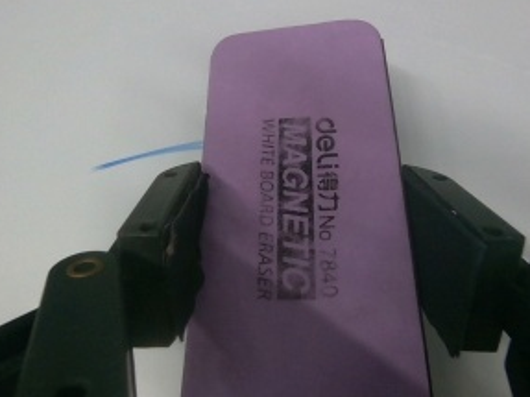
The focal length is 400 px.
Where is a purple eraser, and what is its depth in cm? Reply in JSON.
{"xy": [305, 329], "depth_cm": 7.5}
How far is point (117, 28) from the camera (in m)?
0.175
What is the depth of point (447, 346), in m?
0.074
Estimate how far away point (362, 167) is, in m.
0.084
